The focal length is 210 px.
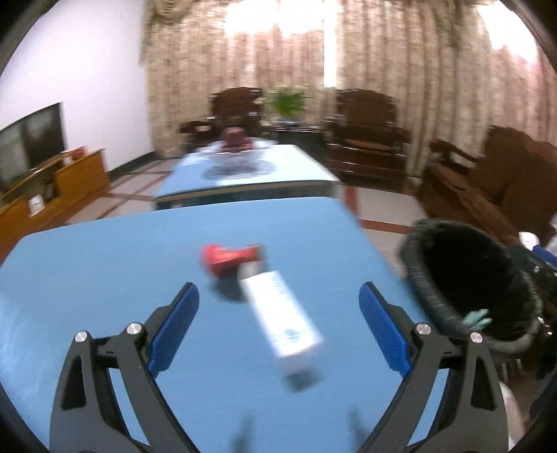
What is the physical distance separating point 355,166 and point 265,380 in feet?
6.58

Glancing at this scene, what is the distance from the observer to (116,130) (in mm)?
2372

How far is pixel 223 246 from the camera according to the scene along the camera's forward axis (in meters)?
0.37

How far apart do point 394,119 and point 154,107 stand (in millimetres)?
3767

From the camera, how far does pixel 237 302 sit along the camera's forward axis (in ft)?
0.88

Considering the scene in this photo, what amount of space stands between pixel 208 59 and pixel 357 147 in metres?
2.51

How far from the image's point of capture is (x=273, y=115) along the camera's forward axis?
2.54 meters

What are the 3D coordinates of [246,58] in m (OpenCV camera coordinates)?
(-0.441, -2.276, 2.185)

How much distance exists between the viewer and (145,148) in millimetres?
3129

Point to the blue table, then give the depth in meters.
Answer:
(104, 264), 0.315 meters

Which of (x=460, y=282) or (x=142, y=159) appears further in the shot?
(x=142, y=159)

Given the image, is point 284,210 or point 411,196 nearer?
point 284,210

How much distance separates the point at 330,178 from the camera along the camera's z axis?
2.164 feet

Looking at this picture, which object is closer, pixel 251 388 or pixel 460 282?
pixel 251 388

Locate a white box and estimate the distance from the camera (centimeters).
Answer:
(282, 313), 19.1 centimeters

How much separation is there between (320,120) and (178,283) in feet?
8.85

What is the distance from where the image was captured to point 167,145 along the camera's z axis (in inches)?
126.73

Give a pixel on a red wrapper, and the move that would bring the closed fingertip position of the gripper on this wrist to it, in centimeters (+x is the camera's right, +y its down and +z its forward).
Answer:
(226,260), offset (-6.4, 0.4, 12.4)

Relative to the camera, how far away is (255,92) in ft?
7.62

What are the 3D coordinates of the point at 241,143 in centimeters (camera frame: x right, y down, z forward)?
(-12.9, -28.9, 67.8)
